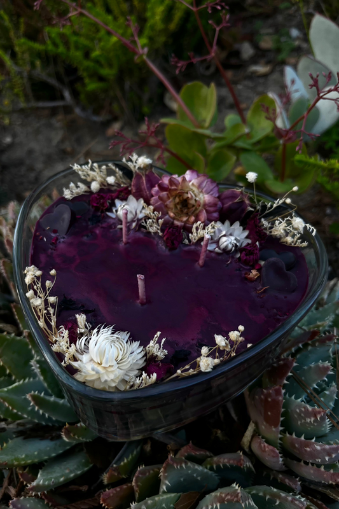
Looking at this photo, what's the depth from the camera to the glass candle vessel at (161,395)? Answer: 0.302 m
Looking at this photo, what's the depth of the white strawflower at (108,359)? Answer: 0.305 m
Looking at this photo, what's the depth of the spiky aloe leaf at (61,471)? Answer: 0.369 m
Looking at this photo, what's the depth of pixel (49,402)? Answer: 0.381 m
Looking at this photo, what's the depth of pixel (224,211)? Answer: 0.384 m
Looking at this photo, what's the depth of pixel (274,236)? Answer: 0.383 m
